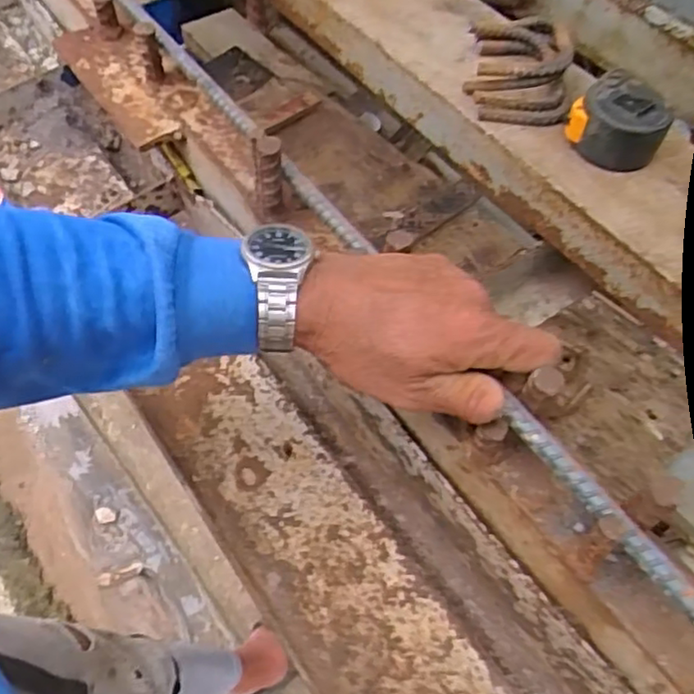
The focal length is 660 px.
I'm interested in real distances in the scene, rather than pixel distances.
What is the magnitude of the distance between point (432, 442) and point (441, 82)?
0.344 metres

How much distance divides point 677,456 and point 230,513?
0.739 metres

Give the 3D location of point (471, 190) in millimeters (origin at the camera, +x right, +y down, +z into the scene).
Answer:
(224, -281, 1186)

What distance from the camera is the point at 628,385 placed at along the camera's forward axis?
100.4 centimetres

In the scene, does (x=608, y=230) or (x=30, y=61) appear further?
(x=30, y=61)

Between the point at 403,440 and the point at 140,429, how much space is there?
1.076 metres

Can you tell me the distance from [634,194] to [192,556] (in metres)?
1.064

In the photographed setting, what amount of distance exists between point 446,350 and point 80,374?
7.52 inches

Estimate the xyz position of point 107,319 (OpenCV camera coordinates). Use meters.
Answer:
(-0.114, -0.013, 0.313)

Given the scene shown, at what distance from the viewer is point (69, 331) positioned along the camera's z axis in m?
0.314

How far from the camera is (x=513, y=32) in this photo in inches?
23.18

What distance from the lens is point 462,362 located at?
1.085ft

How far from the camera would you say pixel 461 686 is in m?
0.388

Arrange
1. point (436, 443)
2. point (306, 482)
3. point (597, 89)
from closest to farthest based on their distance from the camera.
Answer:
point (436, 443) < point (306, 482) < point (597, 89)

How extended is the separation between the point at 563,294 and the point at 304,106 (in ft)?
2.813

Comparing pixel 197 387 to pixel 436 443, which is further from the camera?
pixel 197 387

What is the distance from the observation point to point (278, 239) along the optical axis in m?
0.339

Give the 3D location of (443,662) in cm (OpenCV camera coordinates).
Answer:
(5.8, 18.9, 39.5)

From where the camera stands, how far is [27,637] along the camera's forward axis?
55.2cm

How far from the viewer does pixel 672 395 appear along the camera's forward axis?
98.9 cm

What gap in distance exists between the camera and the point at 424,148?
1.384 metres

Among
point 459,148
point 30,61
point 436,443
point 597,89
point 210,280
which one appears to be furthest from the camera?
point 30,61
